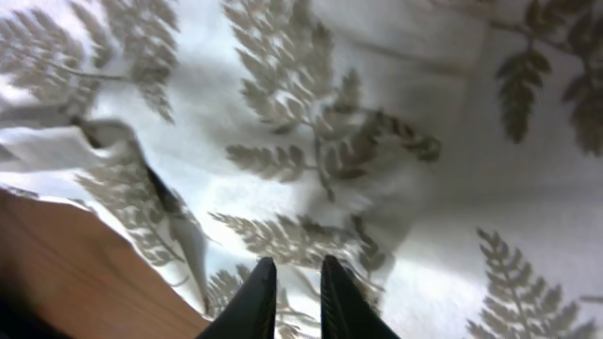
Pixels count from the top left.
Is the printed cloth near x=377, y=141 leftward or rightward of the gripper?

Right, judging by the image.

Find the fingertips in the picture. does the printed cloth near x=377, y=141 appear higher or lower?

In the picture, the printed cloth near x=377, y=141 appears higher than the fingertips.

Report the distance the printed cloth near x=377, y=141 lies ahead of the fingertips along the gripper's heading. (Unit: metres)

0.048 metres from the fingertips.

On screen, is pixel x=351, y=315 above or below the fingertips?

Pixel x=351, y=315 appears below the fingertips in the photo.

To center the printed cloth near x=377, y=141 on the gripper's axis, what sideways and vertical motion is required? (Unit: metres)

It's 0.032 metres to the right and 0.029 metres up.

